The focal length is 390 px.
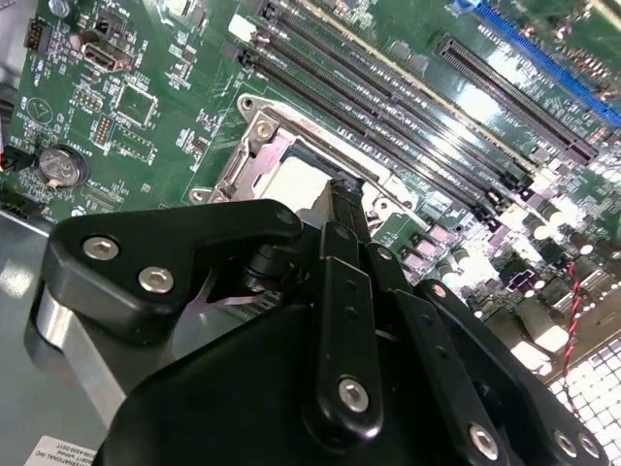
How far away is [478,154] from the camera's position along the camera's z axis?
0.181 m

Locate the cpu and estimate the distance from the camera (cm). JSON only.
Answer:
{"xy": [292, 185], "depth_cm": 18.9}

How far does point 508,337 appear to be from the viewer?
213 millimetres

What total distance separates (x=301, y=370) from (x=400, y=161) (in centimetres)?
13.5

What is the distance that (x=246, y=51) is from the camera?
0.517ft

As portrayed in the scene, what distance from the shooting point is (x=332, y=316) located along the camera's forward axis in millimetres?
79

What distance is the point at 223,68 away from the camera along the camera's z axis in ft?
0.563

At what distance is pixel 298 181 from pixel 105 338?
0.425ft

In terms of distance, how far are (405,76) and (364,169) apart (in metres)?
0.046

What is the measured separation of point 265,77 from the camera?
0.169 meters

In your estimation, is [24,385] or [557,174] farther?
[557,174]

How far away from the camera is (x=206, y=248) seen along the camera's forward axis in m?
0.089

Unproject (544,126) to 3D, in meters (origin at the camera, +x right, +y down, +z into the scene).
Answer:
(0.104, -0.046, 0.168)

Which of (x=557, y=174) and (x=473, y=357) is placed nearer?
(x=473, y=357)

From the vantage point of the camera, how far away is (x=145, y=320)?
68 mm

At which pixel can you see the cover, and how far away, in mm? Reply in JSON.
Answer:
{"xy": [238, 170], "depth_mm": 188}

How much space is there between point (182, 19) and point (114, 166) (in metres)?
0.081

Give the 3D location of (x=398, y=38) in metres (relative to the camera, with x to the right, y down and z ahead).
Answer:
(0.038, -0.082, 0.162)
